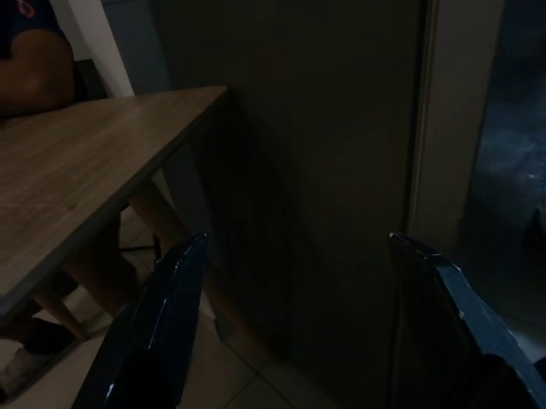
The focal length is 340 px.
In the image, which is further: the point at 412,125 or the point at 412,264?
the point at 412,125

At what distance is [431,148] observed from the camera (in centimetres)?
35.0

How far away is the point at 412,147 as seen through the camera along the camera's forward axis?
36.4 centimetres

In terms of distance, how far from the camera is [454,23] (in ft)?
0.930

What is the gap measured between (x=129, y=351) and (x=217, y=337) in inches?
40.26

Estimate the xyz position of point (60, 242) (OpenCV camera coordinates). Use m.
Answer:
(-0.140, 0.023, 0.218)

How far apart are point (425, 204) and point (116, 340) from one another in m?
0.378

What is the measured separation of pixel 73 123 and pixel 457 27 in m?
0.486

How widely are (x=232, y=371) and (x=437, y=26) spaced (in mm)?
908

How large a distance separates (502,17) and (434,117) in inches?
3.68

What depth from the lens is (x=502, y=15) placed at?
26.0 cm

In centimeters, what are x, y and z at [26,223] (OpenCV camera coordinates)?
(-18.4, 1.2, 24.7)

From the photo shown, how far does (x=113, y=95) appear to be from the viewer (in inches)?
27.99

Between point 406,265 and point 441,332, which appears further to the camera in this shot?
point 406,265

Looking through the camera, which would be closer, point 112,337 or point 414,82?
point 112,337

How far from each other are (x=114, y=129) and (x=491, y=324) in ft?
1.476

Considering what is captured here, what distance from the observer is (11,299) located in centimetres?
18.7

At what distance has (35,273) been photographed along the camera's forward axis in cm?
20.1

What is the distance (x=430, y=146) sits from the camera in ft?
1.148

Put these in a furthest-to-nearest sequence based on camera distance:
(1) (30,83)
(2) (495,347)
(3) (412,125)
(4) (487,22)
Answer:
1. (1) (30,83)
2. (3) (412,125)
3. (4) (487,22)
4. (2) (495,347)

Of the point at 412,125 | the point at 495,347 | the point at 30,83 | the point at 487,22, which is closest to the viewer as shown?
the point at 495,347

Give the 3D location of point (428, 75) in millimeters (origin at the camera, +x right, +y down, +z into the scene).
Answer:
(139, -122, 317)

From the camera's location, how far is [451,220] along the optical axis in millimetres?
374
